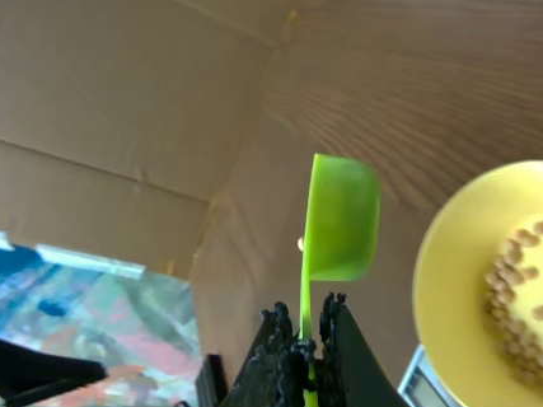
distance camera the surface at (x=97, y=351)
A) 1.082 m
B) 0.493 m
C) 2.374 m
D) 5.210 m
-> A
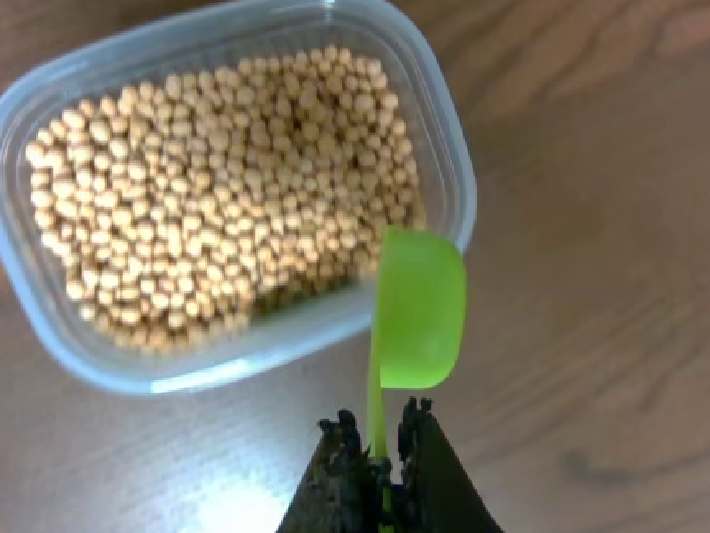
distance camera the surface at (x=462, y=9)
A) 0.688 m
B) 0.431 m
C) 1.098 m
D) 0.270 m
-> D
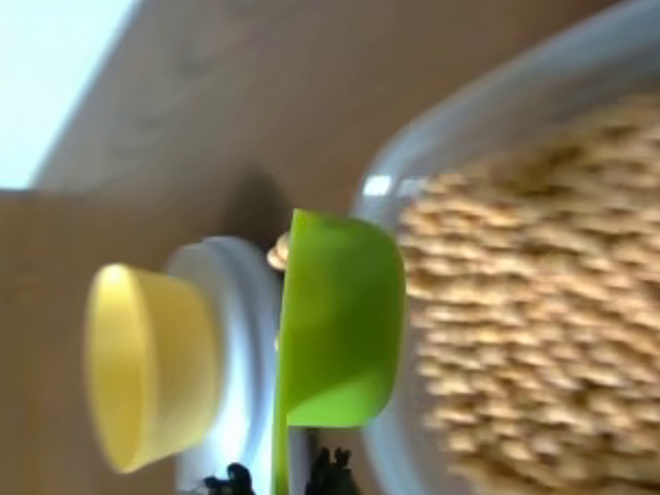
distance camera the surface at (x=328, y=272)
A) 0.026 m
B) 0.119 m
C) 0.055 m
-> B
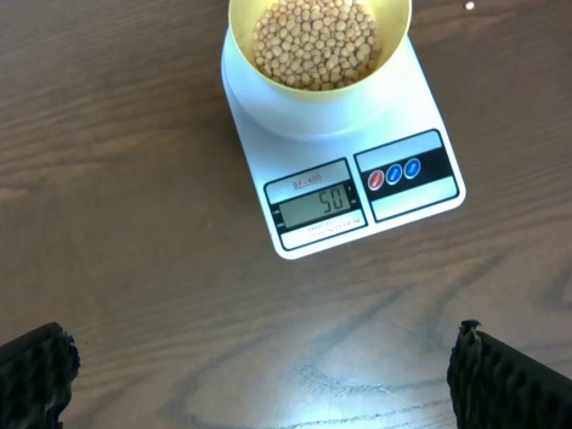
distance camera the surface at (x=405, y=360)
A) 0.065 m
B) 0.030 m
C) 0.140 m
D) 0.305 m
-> D
